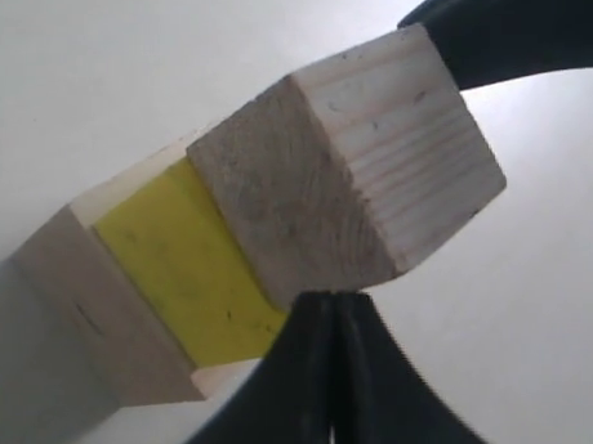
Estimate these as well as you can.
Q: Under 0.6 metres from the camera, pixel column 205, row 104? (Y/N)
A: Y
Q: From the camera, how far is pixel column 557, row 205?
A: The camera is 0.503 metres from pixel column 557, row 205.
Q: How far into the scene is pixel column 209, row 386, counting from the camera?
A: It's roughly 0.219 metres from the lens.
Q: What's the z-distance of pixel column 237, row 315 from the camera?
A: It's about 0.182 metres away.
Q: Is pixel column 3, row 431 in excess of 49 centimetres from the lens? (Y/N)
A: N
